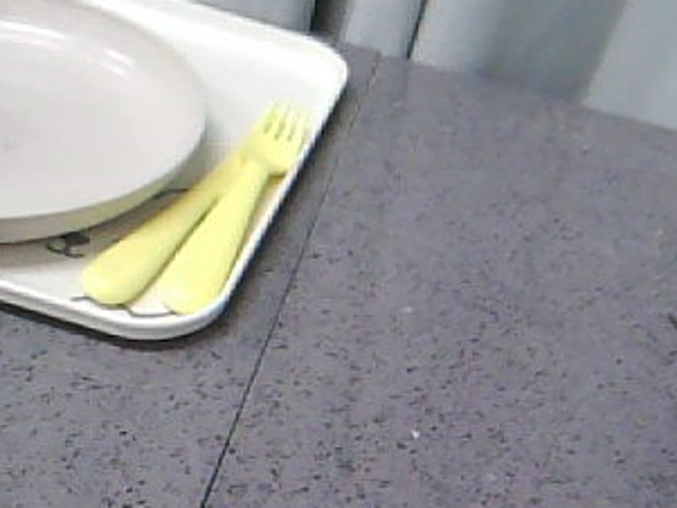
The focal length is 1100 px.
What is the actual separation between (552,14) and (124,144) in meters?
0.271

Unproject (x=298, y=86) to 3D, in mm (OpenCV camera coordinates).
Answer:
(-21, -88, 589)

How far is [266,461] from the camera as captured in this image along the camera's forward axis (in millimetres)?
373

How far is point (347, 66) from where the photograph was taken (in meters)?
0.625

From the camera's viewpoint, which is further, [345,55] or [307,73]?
[345,55]

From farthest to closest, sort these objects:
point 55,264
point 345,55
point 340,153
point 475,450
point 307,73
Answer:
point 345,55 → point 307,73 → point 340,153 → point 55,264 → point 475,450

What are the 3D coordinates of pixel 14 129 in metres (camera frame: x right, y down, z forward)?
(-0.145, -0.055, 0.505)

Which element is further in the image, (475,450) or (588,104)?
(588,104)

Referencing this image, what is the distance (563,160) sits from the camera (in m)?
0.583

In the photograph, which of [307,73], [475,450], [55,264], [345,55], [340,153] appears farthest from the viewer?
[345,55]

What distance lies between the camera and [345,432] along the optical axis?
0.391 metres

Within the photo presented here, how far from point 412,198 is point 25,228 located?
0.188m

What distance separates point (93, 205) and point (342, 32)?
0.899 ft

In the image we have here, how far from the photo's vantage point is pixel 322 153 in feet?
1.785

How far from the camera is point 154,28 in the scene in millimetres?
614

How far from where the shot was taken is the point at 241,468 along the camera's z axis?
369mm

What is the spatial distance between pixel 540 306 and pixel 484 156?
0.397 feet

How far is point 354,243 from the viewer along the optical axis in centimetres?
48.8

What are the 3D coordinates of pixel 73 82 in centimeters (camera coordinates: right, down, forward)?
(-12.9, -8.3, 55.1)

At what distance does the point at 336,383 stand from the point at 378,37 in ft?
0.968

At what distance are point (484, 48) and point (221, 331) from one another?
29.5cm

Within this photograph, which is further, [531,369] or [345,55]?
[345,55]

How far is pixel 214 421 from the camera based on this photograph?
1.260 ft
